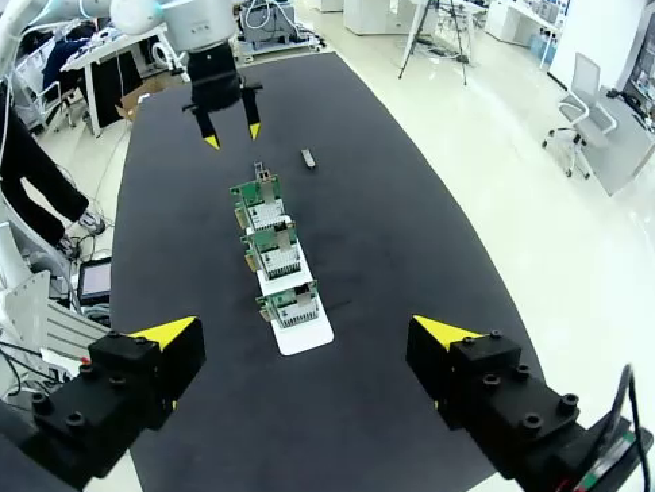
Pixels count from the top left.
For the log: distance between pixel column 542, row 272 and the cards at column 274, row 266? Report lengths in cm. approximately 154.5 cm
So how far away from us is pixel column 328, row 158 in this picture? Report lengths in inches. approximately 22.2 in
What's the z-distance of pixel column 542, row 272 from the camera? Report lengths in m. approximately 1.258 m
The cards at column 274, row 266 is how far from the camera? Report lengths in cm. approximately 38.9 cm
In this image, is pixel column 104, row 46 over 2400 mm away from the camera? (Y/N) N
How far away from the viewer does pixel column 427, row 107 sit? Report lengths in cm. approximately 189.0 cm
